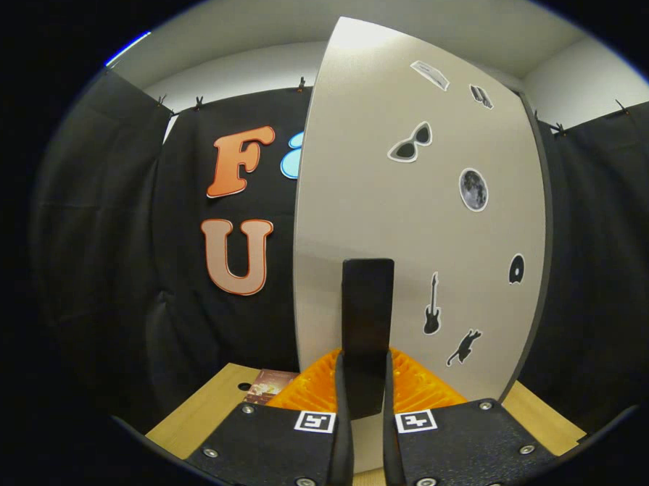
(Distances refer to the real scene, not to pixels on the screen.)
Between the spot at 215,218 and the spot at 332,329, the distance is 799mm.
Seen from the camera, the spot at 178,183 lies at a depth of 779mm.
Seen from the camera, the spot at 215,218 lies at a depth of 794mm.
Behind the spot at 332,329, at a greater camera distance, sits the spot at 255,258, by 664mm.
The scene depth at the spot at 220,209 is 792mm.
